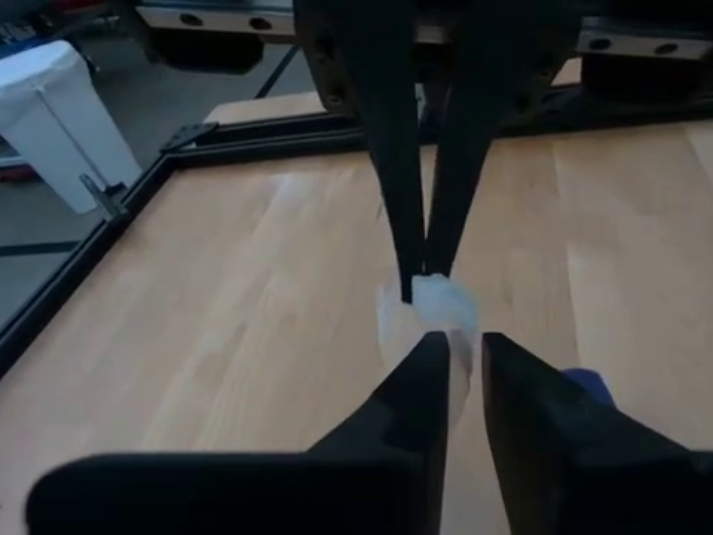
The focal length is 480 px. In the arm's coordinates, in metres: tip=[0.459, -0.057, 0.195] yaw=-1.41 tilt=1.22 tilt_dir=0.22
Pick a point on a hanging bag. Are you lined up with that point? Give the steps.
Hanging bag: at (430, 303)
Where the gripper would land if lowered vertically: below the image
Gap right in the image: about -0.008 m
Gap up in the image: about 0.023 m
Image right, in the arm's axes = (cos(yaw), sin(yaw)) = (cos(-1.41), sin(-1.41)) = (0.160, -0.987)
Image up, in the arm's axes = (-sin(yaw), cos(yaw)) = (0.987, 0.160)
Move = gap right * image right + gap up * image up = -0.008 * (0.160, -0.987) + 0.023 * (0.987, 0.160) = (0.021, 0.012) m
Goal = tip + move = (0.459, -0.057) + (0.021, 0.012) = (0.480, -0.045) m
Length of the move = sqrt(0.021^2 + 0.012^2) = 0.024 m
Lined up (within 0.02 m)? 0.024 >= 0.02, so no
